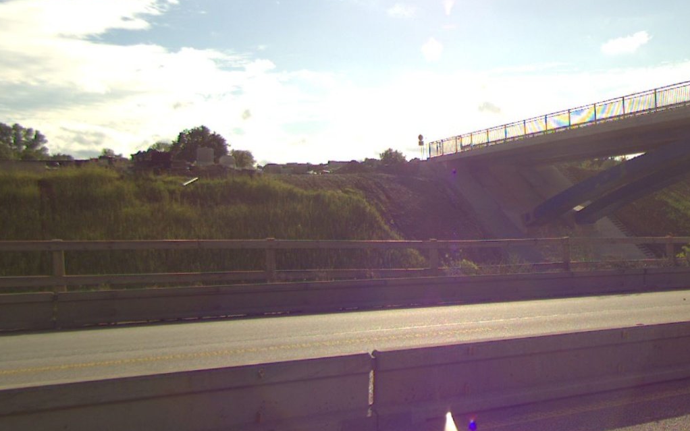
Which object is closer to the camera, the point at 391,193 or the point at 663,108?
the point at 663,108

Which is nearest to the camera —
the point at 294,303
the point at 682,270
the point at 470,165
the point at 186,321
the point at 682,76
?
the point at 186,321

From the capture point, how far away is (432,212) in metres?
50.3

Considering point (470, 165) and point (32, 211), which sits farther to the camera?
point (470, 165)

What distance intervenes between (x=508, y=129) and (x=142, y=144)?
86.9 ft

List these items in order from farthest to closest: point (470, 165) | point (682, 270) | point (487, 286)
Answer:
1. point (470, 165)
2. point (682, 270)
3. point (487, 286)

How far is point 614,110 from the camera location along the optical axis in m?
36.9

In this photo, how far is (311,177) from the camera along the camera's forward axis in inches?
2058

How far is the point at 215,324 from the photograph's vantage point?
378 inches

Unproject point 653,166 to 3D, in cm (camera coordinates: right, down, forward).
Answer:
(2146, -326, 4371)

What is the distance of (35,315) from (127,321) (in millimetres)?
1265

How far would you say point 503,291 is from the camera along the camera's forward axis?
43.6ft

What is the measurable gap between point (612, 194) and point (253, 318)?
43.2 m

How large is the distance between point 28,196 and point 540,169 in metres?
40.5

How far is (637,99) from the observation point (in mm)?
35246

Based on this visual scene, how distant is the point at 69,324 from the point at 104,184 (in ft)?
121

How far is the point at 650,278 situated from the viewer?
48.8 ft

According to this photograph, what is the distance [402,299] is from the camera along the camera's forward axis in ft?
41.2

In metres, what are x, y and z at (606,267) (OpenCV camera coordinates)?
(5.97, 1.15, 14.50)

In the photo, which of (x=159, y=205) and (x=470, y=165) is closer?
(x=159, y=205)

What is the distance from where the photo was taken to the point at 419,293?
41.3 ft

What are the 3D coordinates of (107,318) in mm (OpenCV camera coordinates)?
(-3530, 1495, 10816)

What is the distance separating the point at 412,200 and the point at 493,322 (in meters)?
42.9
